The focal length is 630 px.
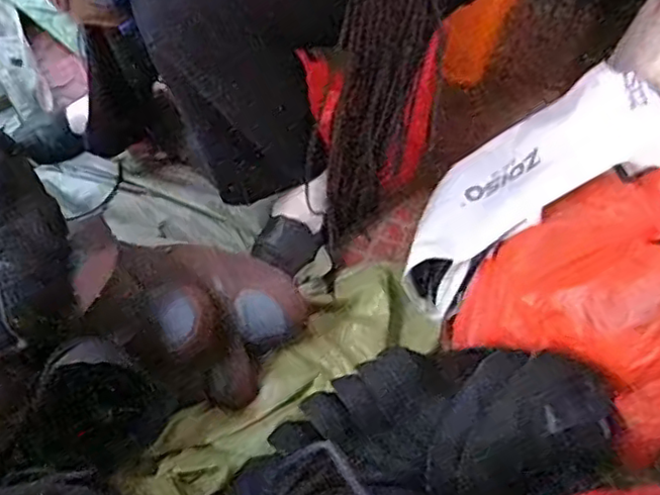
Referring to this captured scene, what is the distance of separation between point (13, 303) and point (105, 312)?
4.22 inches

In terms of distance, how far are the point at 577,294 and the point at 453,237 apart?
7.75 inches

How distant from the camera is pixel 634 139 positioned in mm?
763

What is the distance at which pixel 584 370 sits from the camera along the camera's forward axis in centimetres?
73.3

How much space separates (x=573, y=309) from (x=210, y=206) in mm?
534

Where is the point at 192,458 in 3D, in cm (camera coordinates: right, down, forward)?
(-17.0, 25.9, 72.9)

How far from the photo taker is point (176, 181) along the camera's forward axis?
1.001 metres

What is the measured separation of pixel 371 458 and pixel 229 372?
215mm

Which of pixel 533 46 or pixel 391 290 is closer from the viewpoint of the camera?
pixel 391 290

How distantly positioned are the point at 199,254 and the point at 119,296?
0.399 feet

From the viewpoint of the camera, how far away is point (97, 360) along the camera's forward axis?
64.1cm

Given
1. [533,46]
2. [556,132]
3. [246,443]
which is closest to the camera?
[246,443]

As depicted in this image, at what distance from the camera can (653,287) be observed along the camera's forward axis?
68.0cm

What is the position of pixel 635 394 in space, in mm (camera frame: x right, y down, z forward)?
(328, 167, 727)

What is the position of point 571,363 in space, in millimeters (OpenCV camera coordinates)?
(262, 134, 732)

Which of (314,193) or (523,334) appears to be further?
(314,193)

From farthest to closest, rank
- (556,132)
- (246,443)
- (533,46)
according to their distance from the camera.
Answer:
(533,46) > (556,132) > (246,443)

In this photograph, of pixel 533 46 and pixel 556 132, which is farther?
pixel 533 46

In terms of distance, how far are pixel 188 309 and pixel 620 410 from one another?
0.506 m

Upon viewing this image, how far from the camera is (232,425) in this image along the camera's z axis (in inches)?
30.50

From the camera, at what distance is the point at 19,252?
59.1cm

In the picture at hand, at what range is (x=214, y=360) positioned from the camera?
76.0cm

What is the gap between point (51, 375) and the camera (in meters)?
0.591
